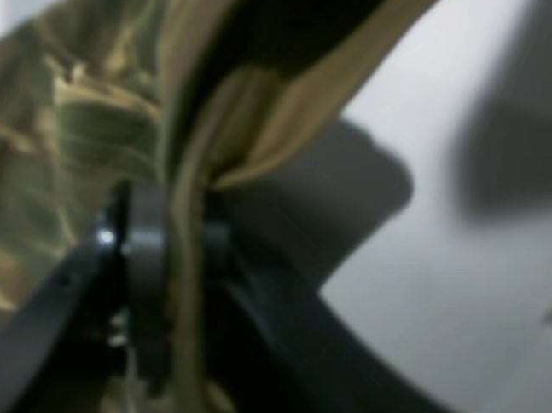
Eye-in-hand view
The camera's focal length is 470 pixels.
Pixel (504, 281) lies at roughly 18 centimeters from the camera.
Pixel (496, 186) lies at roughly 19 centimeters from the camera.
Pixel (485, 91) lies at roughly 19 centimeters from the camera.
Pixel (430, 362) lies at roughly 18 centimeters from the camera.
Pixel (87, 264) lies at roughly 8 centimeters from the camera.
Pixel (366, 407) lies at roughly 6 centimeters from the camera.
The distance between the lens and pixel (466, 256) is 18 centimeters.
